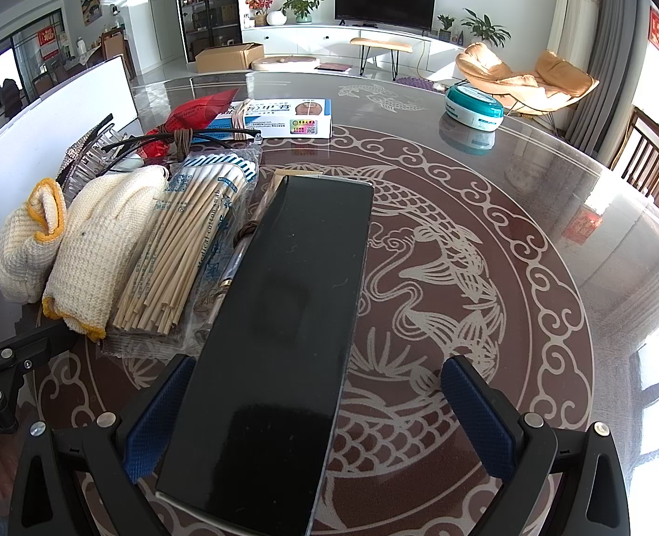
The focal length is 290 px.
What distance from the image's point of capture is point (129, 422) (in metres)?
0.058

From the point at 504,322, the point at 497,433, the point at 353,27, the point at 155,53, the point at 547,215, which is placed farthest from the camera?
the point at 155,53

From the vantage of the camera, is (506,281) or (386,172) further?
(386,172)

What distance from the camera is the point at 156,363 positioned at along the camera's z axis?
0.347 ft

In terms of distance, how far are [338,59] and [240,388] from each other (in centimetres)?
280.6

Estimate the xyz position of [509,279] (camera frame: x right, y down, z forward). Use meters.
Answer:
(0.102, 0.006, 0.139)

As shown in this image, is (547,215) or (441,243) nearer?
(441,243)

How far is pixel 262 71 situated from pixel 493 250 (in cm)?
43.4

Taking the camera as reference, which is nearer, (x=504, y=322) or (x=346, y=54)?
(x=504, y=322)

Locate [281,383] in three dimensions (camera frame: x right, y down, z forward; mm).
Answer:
(-11, 28, 64)

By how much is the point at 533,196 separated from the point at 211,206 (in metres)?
0.244

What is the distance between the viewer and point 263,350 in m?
0.069

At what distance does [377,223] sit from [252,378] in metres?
0.118

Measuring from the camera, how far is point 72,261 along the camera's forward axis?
9.5cm

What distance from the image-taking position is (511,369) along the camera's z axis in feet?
0.354

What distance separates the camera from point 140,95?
377mm

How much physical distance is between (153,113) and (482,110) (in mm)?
407

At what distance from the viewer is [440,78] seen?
6.297 ft

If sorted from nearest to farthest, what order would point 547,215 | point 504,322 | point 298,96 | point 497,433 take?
point 497,433
point 504,322
point 547,215
point 298,96

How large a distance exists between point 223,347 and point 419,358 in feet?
0.267

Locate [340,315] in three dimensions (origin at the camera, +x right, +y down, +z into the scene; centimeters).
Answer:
(0.3, 1.2, 7.4)

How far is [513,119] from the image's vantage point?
1.026 ft

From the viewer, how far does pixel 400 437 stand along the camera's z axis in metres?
0.093
